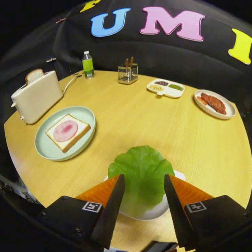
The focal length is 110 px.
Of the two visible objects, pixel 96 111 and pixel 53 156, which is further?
pixel 96 111

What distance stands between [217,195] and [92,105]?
1.566 ft

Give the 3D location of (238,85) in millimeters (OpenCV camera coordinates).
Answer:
(630, -294, 382)

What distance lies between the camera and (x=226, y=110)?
1.087ft

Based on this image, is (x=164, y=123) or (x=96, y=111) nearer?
(x=164, y=123)

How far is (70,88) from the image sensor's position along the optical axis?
551 mm

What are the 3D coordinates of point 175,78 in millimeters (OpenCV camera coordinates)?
(278, -332, 574)

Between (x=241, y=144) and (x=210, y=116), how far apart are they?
159 millimetres

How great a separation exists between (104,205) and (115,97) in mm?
419

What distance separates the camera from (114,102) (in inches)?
16.29

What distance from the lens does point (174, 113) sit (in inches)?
13.25

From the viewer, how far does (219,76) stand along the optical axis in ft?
1.380

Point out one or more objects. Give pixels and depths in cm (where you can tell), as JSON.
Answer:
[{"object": "white tray", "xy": [154, 211], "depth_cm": 14.1}, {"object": "toaster", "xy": [36, 96]}, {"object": "plate", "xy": [43, 147]}]

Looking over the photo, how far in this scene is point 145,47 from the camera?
1.689 feet

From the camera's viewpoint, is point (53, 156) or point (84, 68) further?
point (84, 68)

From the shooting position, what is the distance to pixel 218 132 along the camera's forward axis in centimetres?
25.9

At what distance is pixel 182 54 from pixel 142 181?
2.211 ft

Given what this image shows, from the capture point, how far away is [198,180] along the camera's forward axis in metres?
0.171
